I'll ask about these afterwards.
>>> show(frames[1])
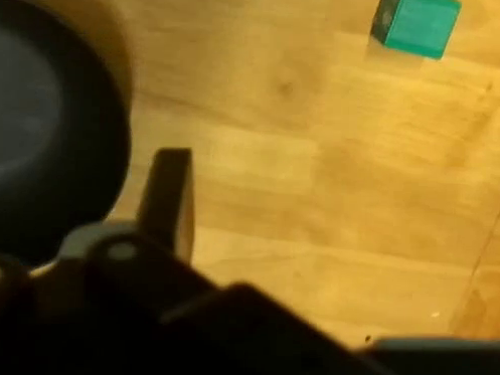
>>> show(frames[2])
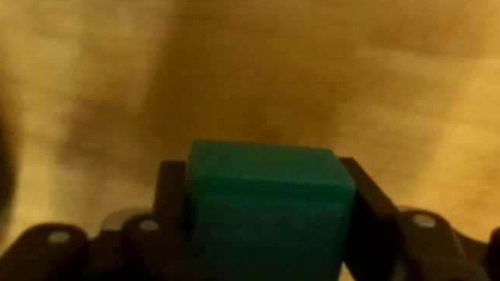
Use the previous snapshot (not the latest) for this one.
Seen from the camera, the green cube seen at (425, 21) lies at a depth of 43.1 centimetres.
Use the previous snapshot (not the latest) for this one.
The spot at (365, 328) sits 53.7 centimetres from the camera.
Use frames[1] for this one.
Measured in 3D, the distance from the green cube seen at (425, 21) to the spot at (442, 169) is 10.8 centimetres.
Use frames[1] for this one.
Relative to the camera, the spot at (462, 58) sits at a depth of 46.0 centimetres.
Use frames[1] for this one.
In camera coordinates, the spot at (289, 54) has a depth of 44.4 centimetres.
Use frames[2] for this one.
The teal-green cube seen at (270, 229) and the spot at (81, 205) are 10.5 centimetres apart.
